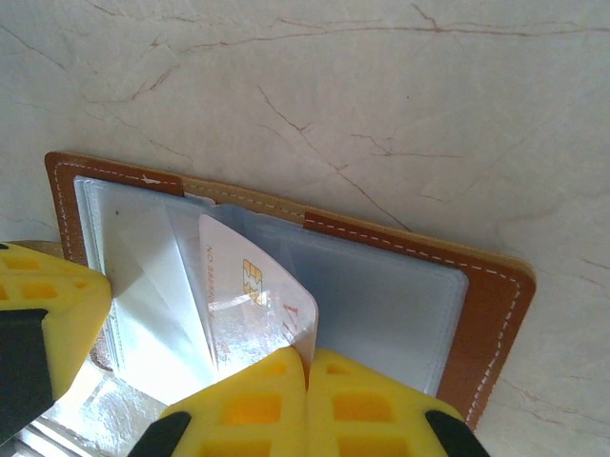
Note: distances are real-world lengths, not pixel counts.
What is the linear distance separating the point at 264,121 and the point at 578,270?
88mm

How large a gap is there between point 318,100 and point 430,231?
45 millimetres

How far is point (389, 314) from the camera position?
10.4cm

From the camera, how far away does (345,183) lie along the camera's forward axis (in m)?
0.10

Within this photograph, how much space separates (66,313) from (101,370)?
92mm

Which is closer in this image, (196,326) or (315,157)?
(315,157)

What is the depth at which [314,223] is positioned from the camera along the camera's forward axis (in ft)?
0.34

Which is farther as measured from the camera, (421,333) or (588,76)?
(421,333)

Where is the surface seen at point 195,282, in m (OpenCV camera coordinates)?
(-0.034, 0.017, 0.123)

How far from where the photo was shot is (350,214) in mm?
105

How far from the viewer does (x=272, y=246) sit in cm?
10.9

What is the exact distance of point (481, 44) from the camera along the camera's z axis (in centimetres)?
7.9

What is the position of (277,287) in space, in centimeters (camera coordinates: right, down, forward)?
(-0.6, 1.5, 9.7)

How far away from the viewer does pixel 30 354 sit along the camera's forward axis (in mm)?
107

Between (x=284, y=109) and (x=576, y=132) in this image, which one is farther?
(x=284, y=109)

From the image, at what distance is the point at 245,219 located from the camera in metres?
0.11

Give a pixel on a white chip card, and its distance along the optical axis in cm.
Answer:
(239, 287), 10.8 cm

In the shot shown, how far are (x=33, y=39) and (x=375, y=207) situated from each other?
4.82 inches
